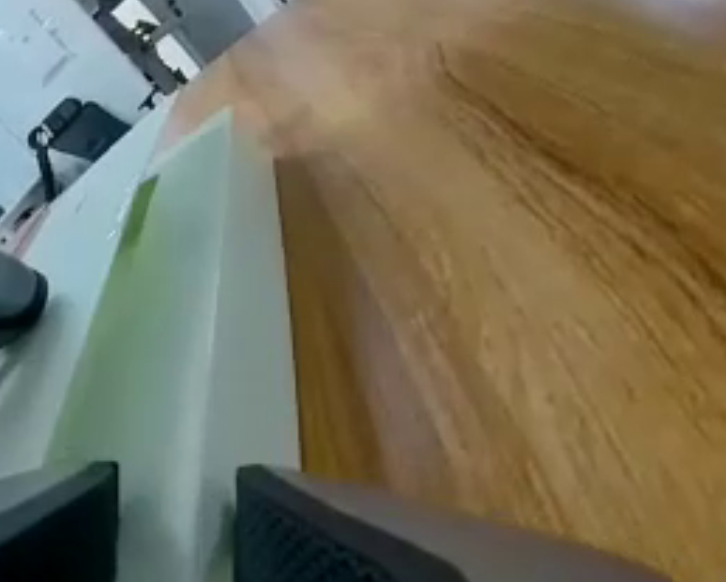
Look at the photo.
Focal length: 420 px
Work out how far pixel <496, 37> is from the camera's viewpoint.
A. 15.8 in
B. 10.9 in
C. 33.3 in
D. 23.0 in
B
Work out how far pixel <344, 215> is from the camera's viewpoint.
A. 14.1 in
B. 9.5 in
B
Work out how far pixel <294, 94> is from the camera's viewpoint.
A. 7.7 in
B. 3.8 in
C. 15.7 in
C
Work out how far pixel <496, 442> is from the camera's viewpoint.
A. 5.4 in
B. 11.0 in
A
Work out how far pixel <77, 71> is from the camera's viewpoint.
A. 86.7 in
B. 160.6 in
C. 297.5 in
A
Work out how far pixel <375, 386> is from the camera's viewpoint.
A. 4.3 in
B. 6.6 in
B
